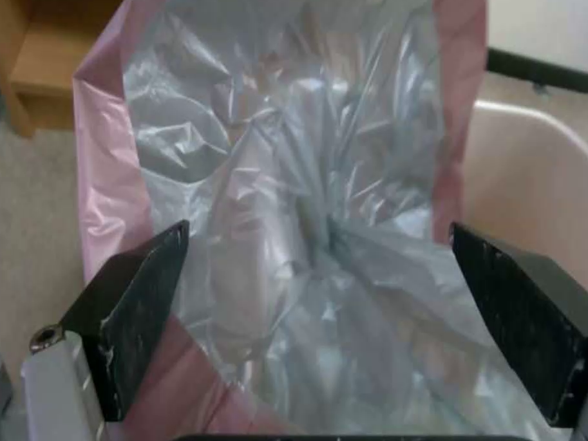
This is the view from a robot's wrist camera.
Quick sanity check: pixel [582, 201] more than 10 cm out from the camera?
1) No
2) Yes
Answer:
2
Which would the camera see as farther away: pixel [534, 135] or pixel [51, 131]?
1) pixel [534, 135]
2) pixel [51, 131]
Answer:
2
checking depth order, pixel [558, 237] or pixel [573, 94] nearer the camera?
1) pixel [573, 94]
2) pixel [558, 237]
Answer:
2
Is pixel [53, 161] nearer than 53 cm to the camera or not?
1) Yes
2) No
Answer:
1
How far is pixel [476, 162] from me, looking through this camera?
1) 143 cm
2) 26 cm
3) 81 cm
4) 46 cm
Answer:
2
Distance between pixel [476, 162] and pixel [582, 201] please
1) 2 cm
2) 7 cm
3) 4 cm
Answer:
2
